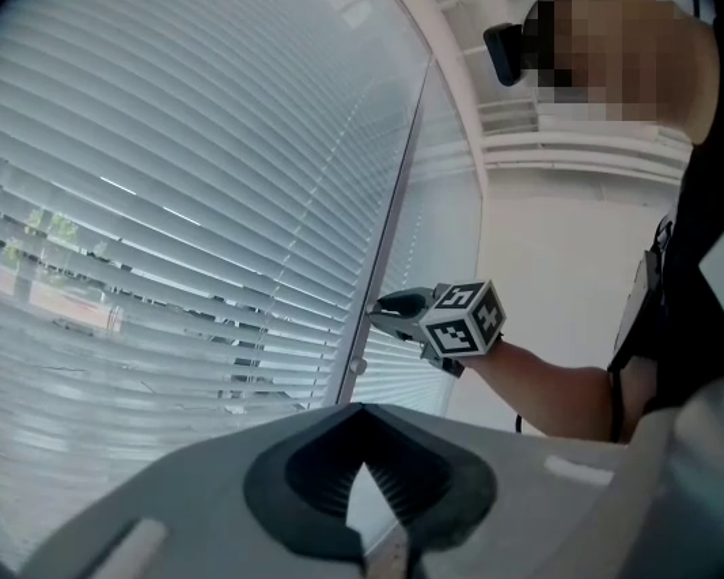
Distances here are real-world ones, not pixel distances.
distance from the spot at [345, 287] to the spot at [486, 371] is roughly 0.262 metres
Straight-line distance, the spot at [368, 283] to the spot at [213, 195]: 0.284 metres.
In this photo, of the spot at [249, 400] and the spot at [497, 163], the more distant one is the spot at [497, 163].
